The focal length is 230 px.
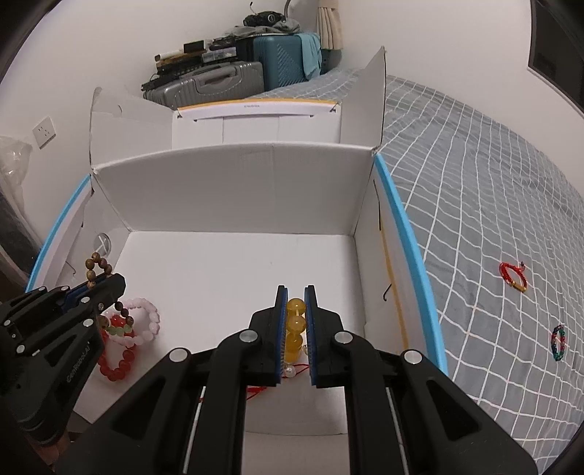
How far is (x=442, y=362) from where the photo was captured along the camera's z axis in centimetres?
7.9

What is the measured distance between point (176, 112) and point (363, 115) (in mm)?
379

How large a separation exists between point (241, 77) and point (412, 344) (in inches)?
36.06

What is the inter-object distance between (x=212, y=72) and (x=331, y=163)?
2.402ft

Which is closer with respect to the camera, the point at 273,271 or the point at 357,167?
the point at 357,167

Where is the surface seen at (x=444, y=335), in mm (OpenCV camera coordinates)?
(161, 107, 194)

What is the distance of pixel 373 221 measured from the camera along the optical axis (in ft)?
0.633

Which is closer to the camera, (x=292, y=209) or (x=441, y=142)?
(x=292, y=209)

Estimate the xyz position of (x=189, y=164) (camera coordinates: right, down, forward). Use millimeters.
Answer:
(-109, -73, 198)

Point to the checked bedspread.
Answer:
(492, 182)

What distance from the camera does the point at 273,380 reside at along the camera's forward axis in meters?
0.061

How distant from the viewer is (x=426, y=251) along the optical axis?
26.0 cm

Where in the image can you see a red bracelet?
(514, 277)

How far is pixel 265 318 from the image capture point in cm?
8.6

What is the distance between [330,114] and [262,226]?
26.9cm

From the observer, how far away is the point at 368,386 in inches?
1.95

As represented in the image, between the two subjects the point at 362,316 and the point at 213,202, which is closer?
the point at 362,316

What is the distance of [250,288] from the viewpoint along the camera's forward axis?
0.757 ft

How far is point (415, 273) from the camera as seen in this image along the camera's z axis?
114 mm
